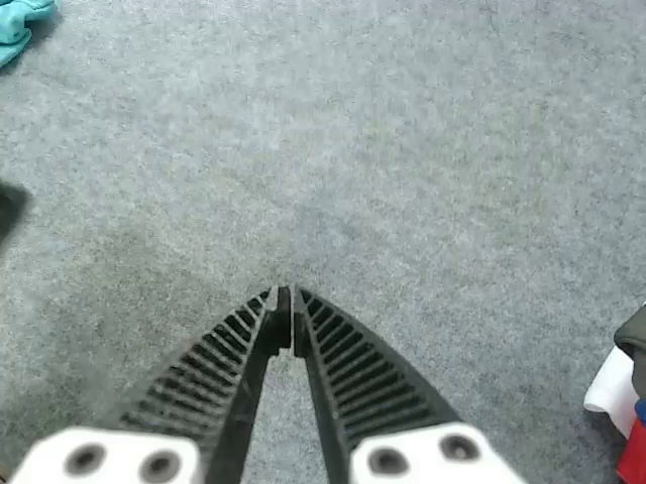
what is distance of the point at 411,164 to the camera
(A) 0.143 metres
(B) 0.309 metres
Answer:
(B) 0.309 metres
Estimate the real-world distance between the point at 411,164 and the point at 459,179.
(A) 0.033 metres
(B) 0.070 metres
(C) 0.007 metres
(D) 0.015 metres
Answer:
(A) 0.033 metres
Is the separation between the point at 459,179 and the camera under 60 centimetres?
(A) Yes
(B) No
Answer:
(A) Yes
